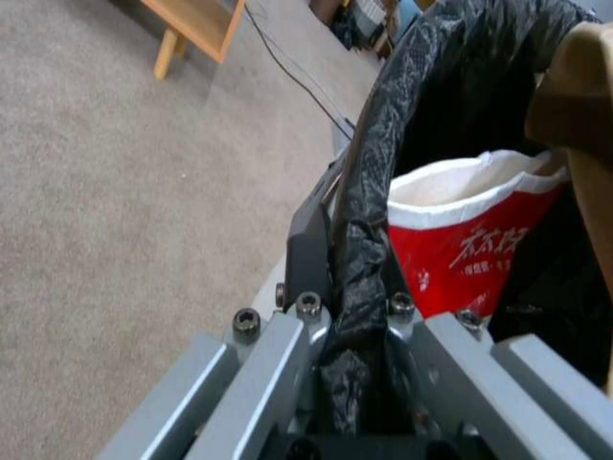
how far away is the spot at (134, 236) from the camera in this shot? 63 centimetres
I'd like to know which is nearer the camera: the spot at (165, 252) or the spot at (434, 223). The spot at (434, 223)
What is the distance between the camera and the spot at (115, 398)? 48 centimetres
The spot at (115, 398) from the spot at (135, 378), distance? 4 centimetres
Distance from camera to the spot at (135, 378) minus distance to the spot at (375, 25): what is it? -250 centimetres
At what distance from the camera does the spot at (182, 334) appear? 59 centimetres
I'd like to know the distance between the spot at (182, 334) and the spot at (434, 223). 58 centimetres
